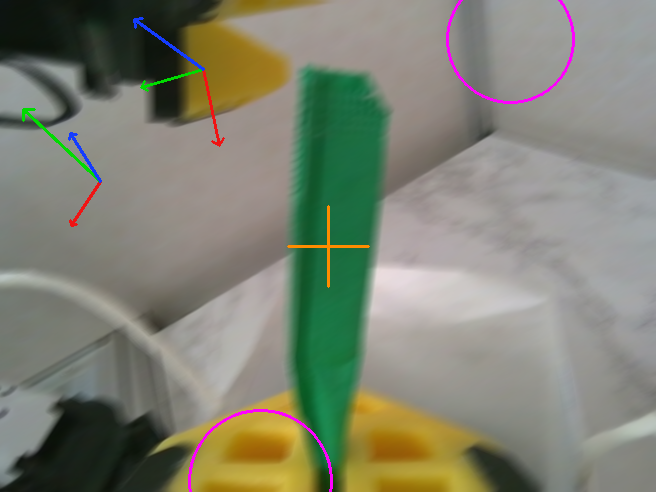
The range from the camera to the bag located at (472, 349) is 18.1 centimeters.
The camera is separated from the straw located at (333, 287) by 5.8 centimeters.
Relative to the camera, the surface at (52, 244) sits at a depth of 55.8 centimeters.
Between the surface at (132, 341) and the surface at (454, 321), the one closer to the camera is the surface at (454, 321).
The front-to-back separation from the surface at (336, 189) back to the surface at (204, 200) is 57.8 centimeters.
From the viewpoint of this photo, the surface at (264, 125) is 62.5 centimeters away.
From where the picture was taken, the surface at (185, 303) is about 70.0 centimeters away.
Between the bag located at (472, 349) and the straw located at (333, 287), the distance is 14.4 centimeters.
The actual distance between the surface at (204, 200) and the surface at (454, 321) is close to 53.3 centimeters.
